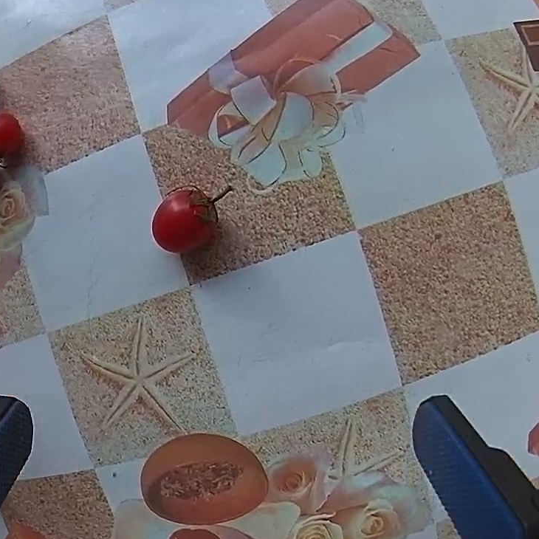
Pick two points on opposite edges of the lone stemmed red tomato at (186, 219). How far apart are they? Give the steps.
True size ≈ 2.4 cm
Endpoints: (174, 253), (198, 187)
Apparent size = √((198 − 174)² + (253 − 187)²) = 70 px
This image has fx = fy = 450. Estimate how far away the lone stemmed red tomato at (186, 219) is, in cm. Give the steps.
Distance from the camera = focal length × true size ÷ apparent size = 450 × 2.4 ÷ 70 = 15.4 cm
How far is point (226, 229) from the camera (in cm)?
16.9
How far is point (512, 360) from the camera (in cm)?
15.1
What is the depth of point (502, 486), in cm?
6.5
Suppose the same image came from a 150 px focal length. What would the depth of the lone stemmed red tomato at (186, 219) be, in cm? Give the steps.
Distance from the camera = focal length × true size ÷ apparent size = 150 × 2.4 ÷ 70 = 5.1 cm
